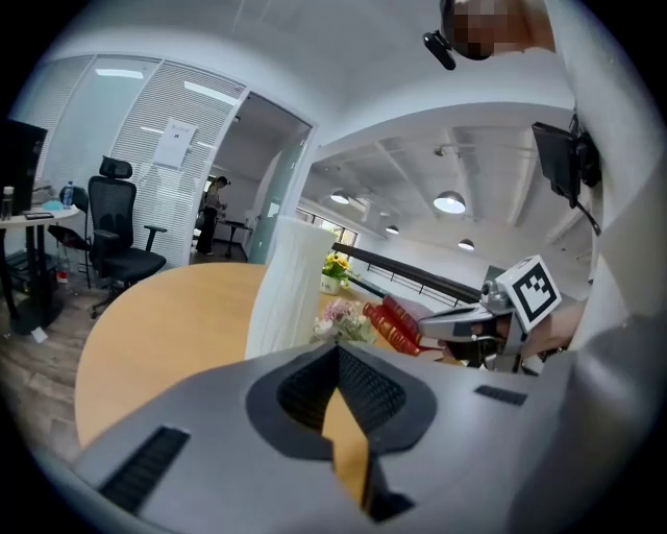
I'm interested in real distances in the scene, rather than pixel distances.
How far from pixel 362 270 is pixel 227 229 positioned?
4944 mm

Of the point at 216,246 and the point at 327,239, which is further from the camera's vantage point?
the point at 216,246

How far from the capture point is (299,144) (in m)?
1.679

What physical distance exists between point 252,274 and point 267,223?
5.238 feet

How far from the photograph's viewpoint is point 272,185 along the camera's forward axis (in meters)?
2.081

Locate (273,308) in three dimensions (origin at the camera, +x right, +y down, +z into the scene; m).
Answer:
(-0.072, 0.048, 0.176)

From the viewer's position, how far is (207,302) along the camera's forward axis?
0.310 m

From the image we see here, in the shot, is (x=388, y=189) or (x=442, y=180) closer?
(x=442, y=180)

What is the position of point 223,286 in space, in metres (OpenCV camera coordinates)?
(-0.333, 0.056, 0.415)

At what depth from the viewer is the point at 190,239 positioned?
1.202 metres

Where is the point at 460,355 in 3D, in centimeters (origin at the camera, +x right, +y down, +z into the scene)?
(19.2, 13.4, 18.4)

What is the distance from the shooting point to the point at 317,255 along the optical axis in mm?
179

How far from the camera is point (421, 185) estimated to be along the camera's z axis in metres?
3.625

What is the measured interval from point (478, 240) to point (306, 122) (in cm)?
590.6

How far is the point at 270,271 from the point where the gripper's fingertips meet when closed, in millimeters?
126

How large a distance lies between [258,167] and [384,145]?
303.8 centimetres

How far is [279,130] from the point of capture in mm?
2719

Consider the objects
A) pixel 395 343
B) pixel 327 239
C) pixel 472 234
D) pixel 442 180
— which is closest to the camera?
pixel 327 239

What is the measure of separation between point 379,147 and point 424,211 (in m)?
3.211

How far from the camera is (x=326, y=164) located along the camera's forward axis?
3.920 m

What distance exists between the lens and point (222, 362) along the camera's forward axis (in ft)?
0.625

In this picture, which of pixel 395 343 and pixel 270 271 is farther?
pixel 395 343

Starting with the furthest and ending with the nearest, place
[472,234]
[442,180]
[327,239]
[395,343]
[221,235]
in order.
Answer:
[472,234] > [221,235] > [442,180] > [395,343] > [327,239]

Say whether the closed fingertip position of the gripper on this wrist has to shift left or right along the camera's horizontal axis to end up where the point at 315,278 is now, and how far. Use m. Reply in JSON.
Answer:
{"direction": "left", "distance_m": 0.031}

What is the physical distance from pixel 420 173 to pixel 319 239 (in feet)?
14.100

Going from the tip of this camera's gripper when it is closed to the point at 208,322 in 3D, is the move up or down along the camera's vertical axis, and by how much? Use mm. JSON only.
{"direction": "down", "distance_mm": 56}

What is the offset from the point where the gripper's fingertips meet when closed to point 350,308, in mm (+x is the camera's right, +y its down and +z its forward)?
(27, 32, 214)
